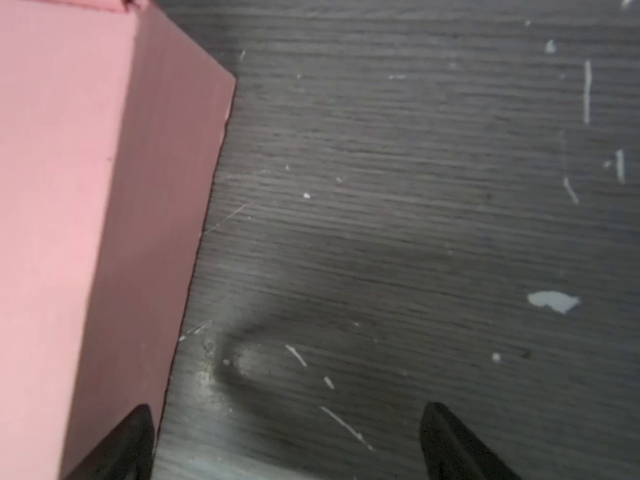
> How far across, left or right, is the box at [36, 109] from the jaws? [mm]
Left 63 millimeters.
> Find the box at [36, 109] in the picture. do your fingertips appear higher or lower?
Lower.
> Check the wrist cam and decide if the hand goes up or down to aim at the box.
Up.
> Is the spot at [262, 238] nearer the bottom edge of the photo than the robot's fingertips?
No.
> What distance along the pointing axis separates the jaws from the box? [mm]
27 millimeters.
